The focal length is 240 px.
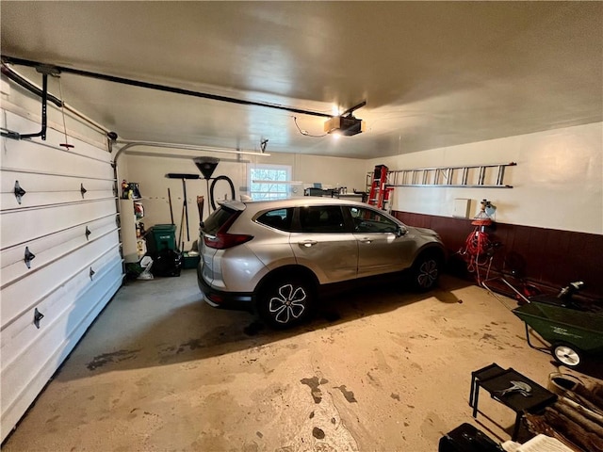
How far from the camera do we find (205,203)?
514 cm

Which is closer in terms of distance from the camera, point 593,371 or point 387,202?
point 593,371

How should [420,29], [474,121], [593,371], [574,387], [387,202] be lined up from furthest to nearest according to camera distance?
[387,202] → [474,121] → [593,371] → [574,387] → [420,29]

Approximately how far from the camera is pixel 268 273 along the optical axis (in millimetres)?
2461

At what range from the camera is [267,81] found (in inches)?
75.8

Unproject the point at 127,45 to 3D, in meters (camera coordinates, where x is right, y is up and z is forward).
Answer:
(-1.05, 1.08, 1.46)

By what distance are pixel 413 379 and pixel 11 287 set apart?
293 cm

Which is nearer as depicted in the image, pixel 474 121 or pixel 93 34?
pixel 93 34

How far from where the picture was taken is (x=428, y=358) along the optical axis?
2.22 metres

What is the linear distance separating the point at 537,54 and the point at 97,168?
4.36 m

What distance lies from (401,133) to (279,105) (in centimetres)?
205

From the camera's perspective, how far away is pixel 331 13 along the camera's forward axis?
117 cm

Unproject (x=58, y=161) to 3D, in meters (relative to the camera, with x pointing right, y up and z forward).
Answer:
(-2.21, 0.59, 2.22)

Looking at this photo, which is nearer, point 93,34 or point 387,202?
point 93,34

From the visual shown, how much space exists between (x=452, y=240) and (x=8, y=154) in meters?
5.71

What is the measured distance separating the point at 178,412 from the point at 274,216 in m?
1.77

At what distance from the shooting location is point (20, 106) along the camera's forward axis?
1776 mm

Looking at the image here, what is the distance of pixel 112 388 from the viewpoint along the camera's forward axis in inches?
72.1

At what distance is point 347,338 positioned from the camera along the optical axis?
2.52m

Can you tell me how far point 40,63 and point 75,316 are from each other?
212cm

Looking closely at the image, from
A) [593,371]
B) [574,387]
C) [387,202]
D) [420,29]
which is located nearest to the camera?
[420,29]

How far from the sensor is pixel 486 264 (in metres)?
4.08

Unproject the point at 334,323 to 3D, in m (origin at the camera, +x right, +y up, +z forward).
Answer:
(0.39, -1.12, 2.80)
